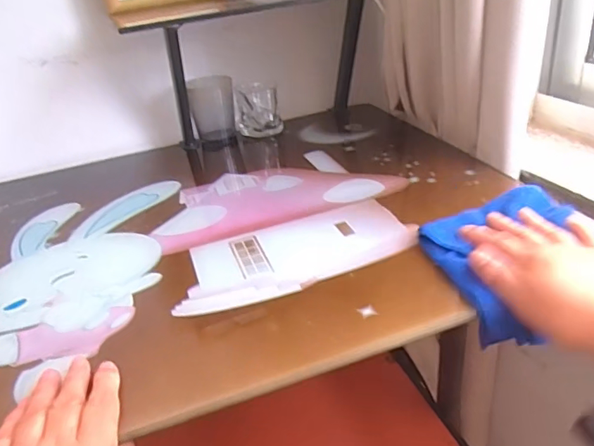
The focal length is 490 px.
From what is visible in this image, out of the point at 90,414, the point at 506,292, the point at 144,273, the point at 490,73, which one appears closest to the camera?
the point at 90,414

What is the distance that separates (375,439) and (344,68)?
53.9 cm

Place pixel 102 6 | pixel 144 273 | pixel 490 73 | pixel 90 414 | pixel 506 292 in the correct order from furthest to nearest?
pixel 102 6 > pixel 490 73 > pixel 144 273 > pixel 506 292 > pixel 90 414

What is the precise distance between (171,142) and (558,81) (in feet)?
1.931

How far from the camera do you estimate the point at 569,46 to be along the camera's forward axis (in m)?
0.669

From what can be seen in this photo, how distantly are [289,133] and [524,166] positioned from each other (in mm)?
345

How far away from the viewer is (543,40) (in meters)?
0.655

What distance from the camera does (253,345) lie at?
1.234ft

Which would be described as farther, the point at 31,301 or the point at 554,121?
the point at 554,121

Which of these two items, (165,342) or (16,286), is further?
(16,286)

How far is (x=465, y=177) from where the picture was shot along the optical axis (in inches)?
22.60

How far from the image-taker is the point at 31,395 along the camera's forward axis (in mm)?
339

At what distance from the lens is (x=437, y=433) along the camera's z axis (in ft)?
2.136

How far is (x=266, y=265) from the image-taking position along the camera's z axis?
464 millimetres

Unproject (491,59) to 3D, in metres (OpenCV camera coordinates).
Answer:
(0.212, -0.178, 0.532)

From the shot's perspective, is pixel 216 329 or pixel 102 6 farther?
pixel 102 6

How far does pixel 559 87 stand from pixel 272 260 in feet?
1.683

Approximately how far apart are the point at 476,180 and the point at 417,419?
33.1 cm

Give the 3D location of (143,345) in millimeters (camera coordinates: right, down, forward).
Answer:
(-123, 98, 391)

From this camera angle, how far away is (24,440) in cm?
30.0

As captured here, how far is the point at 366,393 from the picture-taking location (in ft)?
2.184

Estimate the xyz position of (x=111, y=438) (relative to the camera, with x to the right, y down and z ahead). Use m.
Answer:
(-0.117, 0.135, 0.307)

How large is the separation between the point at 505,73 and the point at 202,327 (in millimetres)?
410
